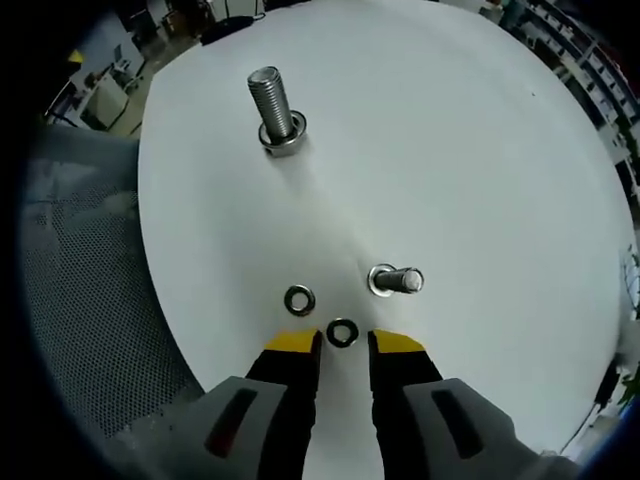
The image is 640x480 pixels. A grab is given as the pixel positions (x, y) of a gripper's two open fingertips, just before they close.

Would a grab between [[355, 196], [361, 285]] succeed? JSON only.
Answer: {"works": false, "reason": "slips"}

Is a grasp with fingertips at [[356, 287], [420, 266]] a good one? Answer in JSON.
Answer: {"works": true}

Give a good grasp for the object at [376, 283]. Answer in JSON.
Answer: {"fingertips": [[371, 247], [409, 311]]}

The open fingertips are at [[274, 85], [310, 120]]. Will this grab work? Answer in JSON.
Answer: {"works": true}

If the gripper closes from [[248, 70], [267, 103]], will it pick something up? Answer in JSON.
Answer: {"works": false, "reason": "finger_hits_object"}

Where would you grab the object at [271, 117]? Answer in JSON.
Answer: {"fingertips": [[229, 133], [322, 94]]}

